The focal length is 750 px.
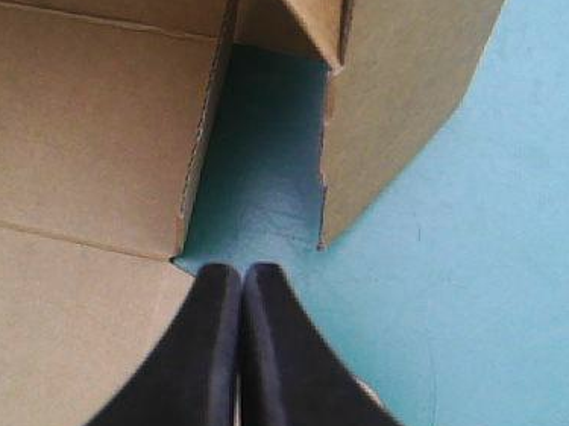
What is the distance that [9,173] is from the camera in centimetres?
31.4

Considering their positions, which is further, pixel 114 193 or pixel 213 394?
pixel 114 193

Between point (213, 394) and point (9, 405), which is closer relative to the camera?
point (213, 394)

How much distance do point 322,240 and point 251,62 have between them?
3.33 inches

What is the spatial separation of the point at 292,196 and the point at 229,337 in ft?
0.711

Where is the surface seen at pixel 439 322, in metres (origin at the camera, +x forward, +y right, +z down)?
(0.303, 0.059, 0.041)

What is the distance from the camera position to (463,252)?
307 millimetres

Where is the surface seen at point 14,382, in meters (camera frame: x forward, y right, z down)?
(0.298, -0.105, 0.066)

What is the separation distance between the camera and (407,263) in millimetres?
307

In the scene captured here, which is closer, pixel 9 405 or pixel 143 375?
pixel 143 375

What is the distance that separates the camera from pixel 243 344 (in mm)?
102

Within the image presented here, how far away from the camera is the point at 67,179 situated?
313 mm

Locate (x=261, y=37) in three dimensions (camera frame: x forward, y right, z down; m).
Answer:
(0.312, -0.009, -0.075)

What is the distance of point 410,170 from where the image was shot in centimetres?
31.2

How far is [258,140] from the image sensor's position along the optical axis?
316mm

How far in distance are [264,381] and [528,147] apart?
250 millimetres

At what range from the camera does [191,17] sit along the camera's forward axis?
305mm

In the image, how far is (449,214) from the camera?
1.014ft

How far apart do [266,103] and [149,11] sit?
0.209 feet

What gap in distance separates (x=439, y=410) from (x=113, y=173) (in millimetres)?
158

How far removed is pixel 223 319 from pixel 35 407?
0.736ft
